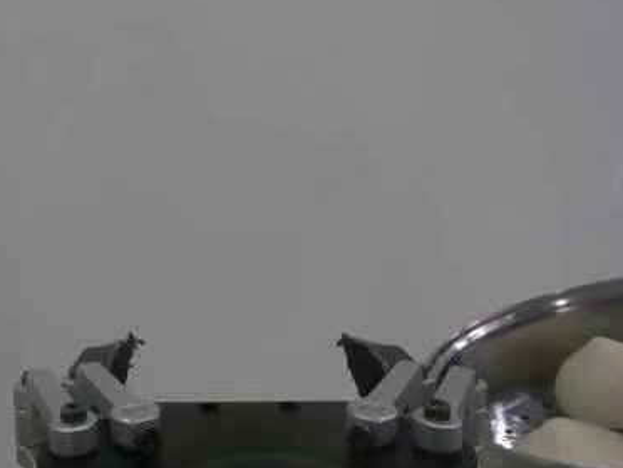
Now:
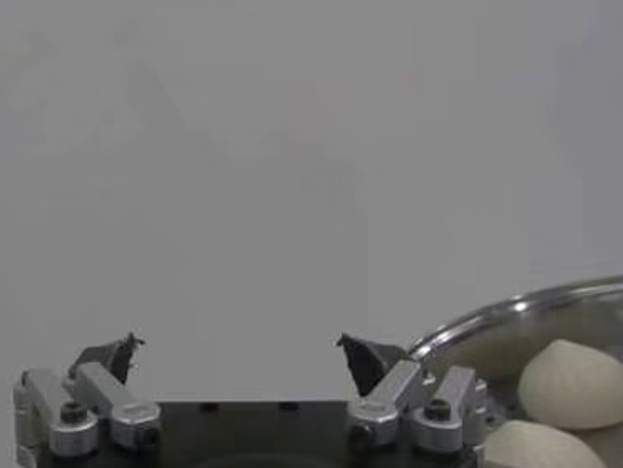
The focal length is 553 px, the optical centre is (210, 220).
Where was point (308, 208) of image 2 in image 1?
[335, 203]
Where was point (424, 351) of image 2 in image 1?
[460, 345]
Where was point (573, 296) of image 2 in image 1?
[614, 292]
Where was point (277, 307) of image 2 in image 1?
[301, 303]
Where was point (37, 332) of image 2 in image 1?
[60, 325]
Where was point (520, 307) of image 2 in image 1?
[559, 303]
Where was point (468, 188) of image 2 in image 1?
[497, 184]
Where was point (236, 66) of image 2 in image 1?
[263, 58]
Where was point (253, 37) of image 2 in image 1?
[280, 29]
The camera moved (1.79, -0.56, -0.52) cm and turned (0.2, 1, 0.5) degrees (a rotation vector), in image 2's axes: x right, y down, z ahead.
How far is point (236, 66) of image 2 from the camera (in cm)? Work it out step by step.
In image 1: (263, 58)
Lens distortion: small
Corrected for the turn = (263, 58) rotated by (-0.2, -1, -0.5) degrees = (252, 60)
Disparity in x = 252 − 236 = 16 px
Pixels from centre = 252 − 210 = 42 px
Depth = (focal length × move right − pixels from centre × move ahead) ÷ disparity = (553 × 1.79 − 42 × (-0.52)) ÷ 16 = (989.87 − (-21.84)) ÷ 16 = 1011.71 ÷ 16 = 63.2 cm
